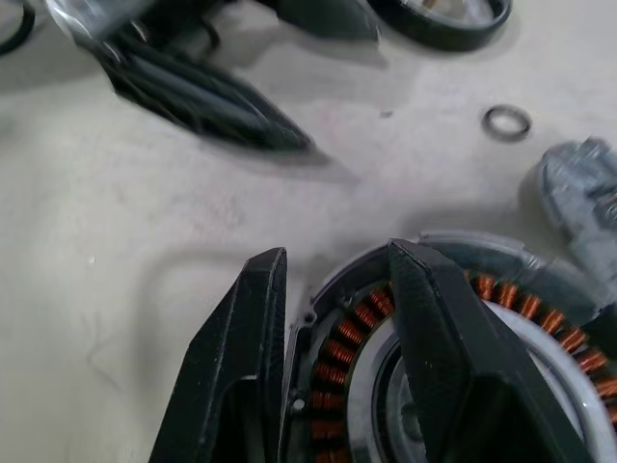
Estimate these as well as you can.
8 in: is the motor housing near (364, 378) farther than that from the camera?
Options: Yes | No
No
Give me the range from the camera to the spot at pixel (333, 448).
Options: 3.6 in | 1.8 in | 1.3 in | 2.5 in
3.6 in
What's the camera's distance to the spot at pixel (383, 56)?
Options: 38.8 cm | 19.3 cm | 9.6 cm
19.3 cm
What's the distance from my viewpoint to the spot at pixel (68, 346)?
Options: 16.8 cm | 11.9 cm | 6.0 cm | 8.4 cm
11.9 cm
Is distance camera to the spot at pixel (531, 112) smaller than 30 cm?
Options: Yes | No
Yes
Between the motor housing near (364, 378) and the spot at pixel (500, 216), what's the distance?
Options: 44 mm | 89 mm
89 mm
